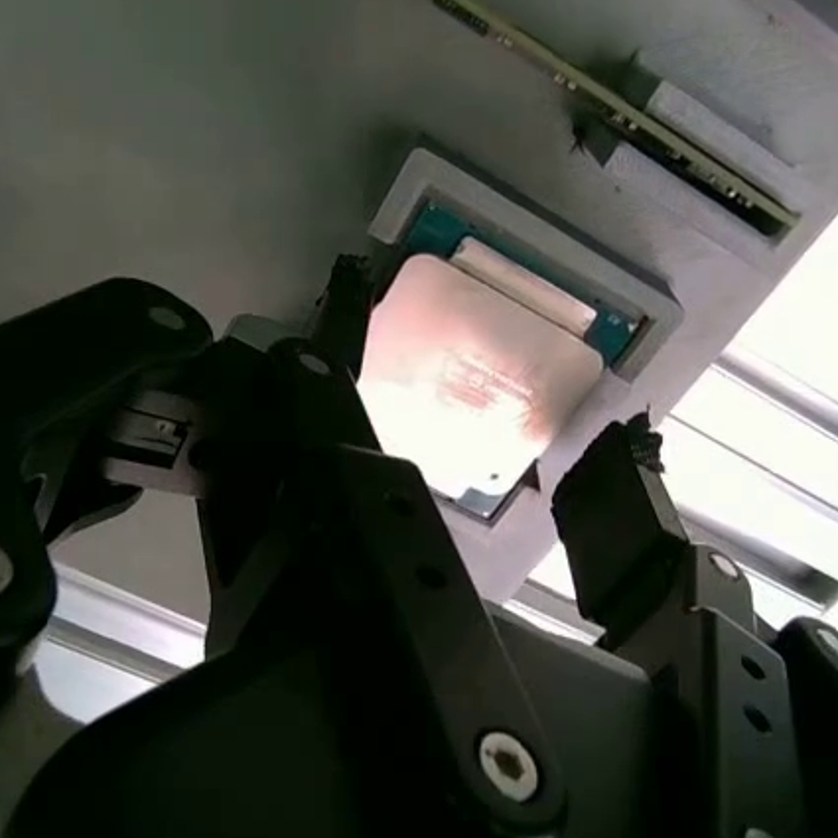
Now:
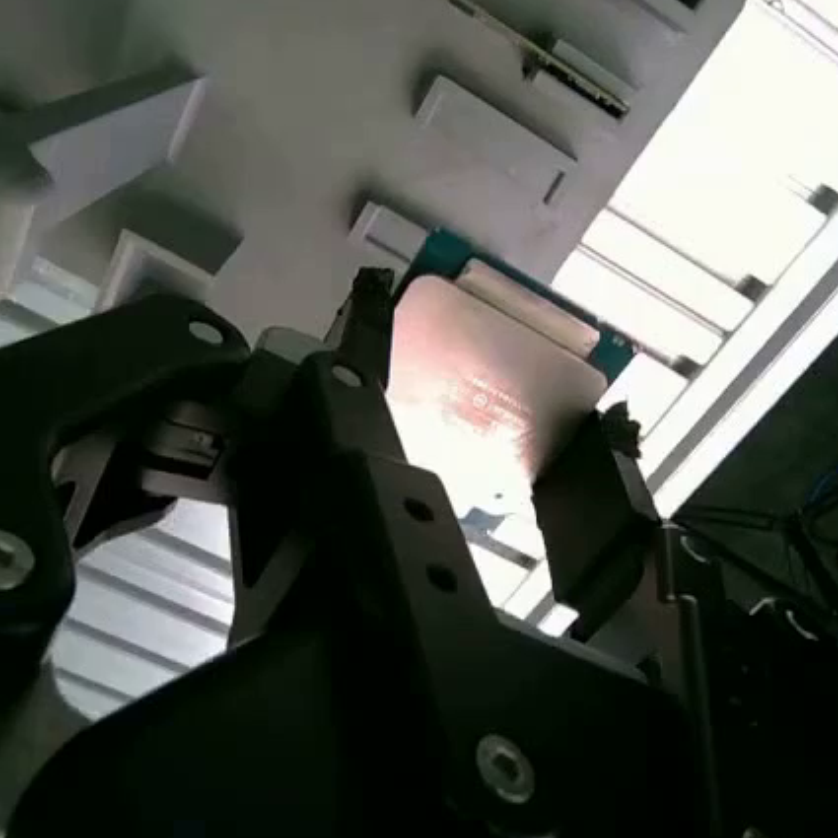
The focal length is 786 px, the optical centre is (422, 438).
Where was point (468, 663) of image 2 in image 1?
on the gripper
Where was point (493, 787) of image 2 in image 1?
on the gripper
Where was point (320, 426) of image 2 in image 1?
on the gripper
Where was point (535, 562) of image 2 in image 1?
hidden
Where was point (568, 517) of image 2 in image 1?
on the gripper
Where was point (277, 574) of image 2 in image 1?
on the gripper
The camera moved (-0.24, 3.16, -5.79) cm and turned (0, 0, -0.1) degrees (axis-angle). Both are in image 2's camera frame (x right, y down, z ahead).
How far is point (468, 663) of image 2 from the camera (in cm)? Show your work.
In image 1: it moves with the camera, so can't triangulate
Estimated depth ≈ 7.0 cm
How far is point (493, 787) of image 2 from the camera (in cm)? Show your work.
In image 1: it moves with the camera, so can't triangulate
Estimated depth ≈ 6.0 cm
